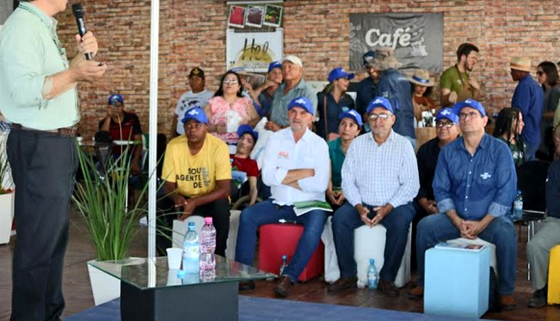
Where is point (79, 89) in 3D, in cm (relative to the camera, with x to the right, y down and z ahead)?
(-307, -108, 1483)

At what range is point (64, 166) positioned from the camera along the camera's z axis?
4.07m

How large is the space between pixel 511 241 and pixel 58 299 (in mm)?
2975

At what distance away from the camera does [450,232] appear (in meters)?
6.24

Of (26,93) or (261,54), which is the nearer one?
(26,93)

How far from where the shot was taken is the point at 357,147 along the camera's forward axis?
6.72 m

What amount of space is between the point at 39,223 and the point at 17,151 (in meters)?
0.31

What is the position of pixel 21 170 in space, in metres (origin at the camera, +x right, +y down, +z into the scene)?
(-1.08, 0.04, 4.04)

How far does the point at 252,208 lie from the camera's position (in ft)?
22.3

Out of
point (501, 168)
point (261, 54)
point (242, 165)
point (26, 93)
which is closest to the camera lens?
point (26, 93)

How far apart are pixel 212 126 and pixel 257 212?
2.36m

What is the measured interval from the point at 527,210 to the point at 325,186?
175 cm

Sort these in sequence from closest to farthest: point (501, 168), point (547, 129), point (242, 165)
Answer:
point (501, 168) < point (242, 165) < point (547, 129)

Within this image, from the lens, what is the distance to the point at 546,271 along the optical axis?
614cm

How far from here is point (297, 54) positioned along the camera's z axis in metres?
13.3

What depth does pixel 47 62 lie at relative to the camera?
159 inches

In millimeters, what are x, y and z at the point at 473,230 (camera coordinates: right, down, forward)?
(1209, 435, 6158)

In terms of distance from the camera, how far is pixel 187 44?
46.2 ft

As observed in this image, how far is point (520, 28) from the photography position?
485 inches

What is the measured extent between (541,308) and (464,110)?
132 cm

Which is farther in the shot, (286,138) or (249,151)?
(249,151)

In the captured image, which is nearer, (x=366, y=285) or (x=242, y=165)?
(x=366, y=285)

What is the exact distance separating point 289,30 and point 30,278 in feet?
31.8
